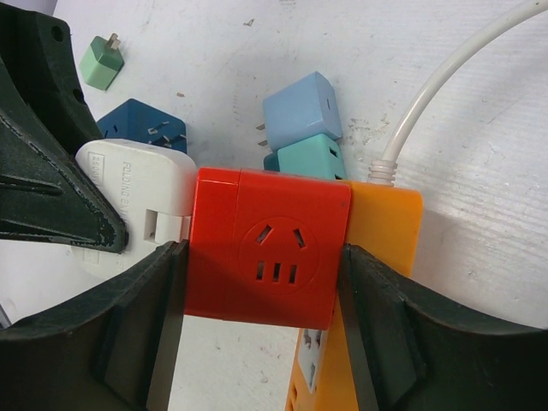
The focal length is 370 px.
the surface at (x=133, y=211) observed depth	15.9 centimeters
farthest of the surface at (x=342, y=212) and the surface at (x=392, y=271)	the surface at (x=342, y=212)
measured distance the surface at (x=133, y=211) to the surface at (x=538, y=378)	14.8 centimeters
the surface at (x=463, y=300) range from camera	18.6 centimeters
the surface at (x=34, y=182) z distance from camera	15.9 centimeters
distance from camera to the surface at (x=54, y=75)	17.7 centimeters
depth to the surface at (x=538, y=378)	4.4 centimeters
